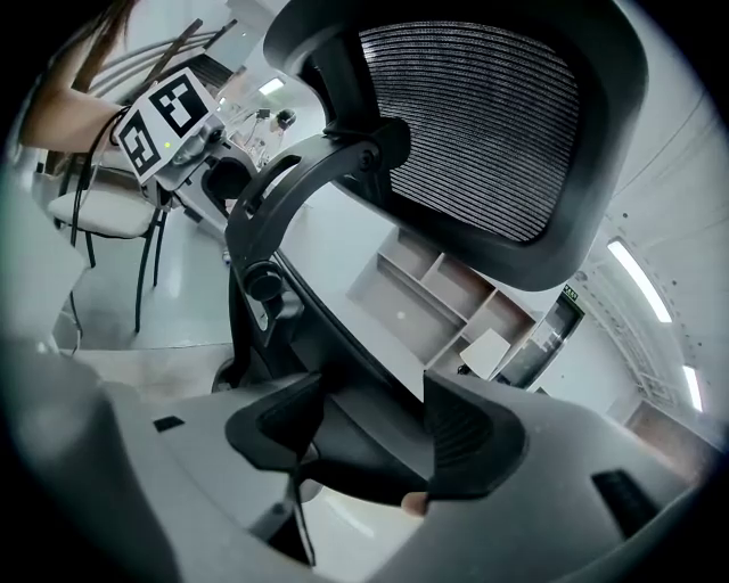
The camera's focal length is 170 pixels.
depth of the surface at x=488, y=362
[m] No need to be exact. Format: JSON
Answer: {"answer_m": 0.57}
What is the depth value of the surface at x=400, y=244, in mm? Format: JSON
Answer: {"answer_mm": 1006}
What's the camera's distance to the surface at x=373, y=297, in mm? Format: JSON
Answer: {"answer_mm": 1071}
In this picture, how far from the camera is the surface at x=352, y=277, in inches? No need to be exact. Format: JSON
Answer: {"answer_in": 41}
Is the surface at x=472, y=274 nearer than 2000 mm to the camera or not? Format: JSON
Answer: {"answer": true}
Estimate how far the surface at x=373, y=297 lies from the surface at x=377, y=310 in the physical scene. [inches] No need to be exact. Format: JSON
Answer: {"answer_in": 3}
